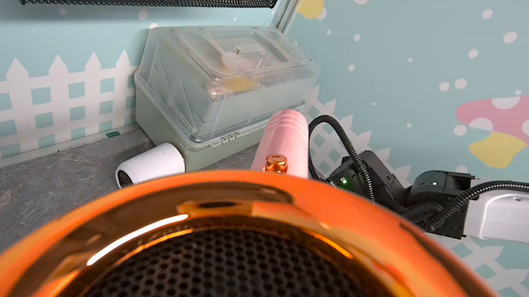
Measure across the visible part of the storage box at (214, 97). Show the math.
True size ≈ 41.3 cm
Endpoints: (136, 99), (305, 96)
Apparent size = sqrt((305 - 136)^2 + (99 - 96)^2) = 169 px
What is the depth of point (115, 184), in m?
0.55
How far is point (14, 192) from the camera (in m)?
0.47
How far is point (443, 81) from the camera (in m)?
0.61
